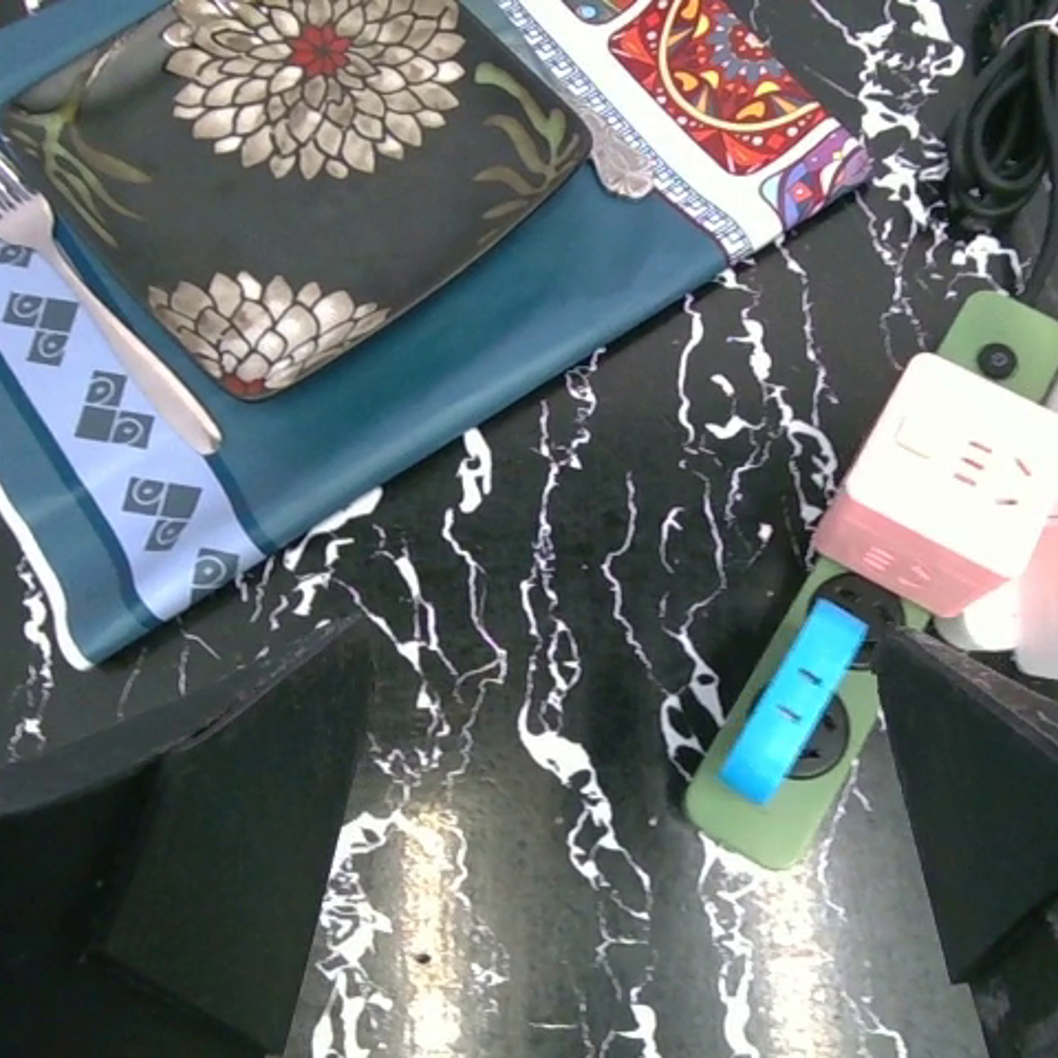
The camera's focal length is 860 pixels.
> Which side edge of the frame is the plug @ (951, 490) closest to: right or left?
Right
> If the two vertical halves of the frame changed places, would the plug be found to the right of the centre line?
No
